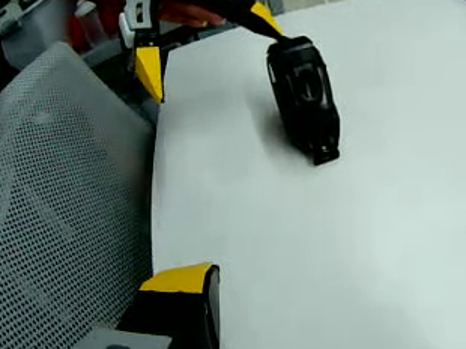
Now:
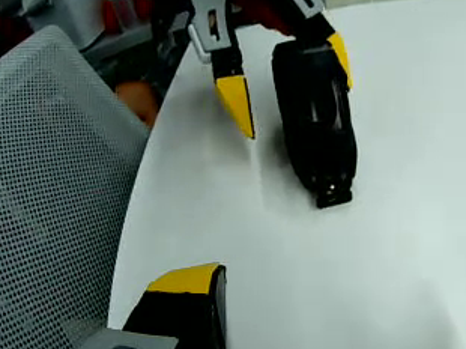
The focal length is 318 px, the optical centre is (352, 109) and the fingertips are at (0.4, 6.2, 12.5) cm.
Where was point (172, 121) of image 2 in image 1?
[176, 121]
